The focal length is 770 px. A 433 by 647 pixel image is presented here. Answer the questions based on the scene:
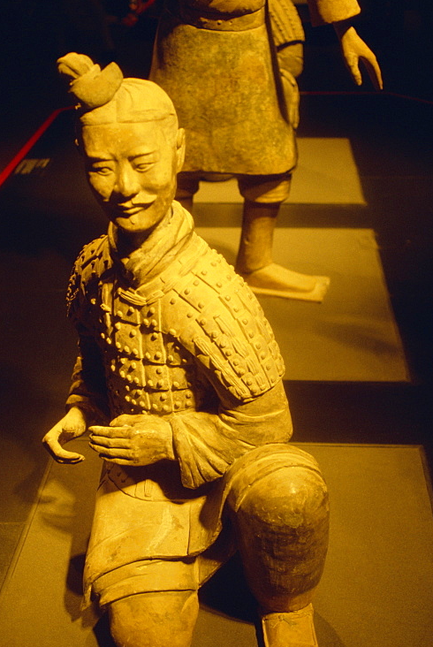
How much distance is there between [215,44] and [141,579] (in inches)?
74.2

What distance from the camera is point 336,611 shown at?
7.17ft

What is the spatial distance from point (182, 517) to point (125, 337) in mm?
509

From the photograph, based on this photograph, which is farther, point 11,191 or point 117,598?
point 11,191

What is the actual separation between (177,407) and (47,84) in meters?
4.81

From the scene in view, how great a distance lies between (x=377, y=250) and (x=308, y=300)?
65cm

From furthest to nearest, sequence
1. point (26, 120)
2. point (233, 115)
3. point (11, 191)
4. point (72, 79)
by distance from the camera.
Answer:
point (26, 120), point (11, 191), point (233, 115), point (72, 79)

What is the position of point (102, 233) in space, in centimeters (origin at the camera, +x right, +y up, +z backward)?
(-62, 49, -420)

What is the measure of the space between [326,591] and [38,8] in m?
4.97

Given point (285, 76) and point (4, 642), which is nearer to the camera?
point (4, 642)

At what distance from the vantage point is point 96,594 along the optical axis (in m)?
1.98

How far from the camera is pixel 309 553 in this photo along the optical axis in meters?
1.85

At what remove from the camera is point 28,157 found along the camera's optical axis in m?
5.10

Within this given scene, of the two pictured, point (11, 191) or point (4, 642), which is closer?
point (4, 642)

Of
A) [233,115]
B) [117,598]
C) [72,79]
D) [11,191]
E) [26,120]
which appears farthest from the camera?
[26,120]

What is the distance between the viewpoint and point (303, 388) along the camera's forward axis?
3.08 m

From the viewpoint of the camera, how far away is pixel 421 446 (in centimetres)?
279

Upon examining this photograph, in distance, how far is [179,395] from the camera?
194 cm

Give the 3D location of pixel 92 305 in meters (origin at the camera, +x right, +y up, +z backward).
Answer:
(-0.32, 0.05, -1.99)

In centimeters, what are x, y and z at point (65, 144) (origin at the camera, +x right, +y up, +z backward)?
(-102, 121, -523)

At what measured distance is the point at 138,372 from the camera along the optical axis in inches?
75.7

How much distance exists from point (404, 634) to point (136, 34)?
5294 mm

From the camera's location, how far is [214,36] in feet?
9.23
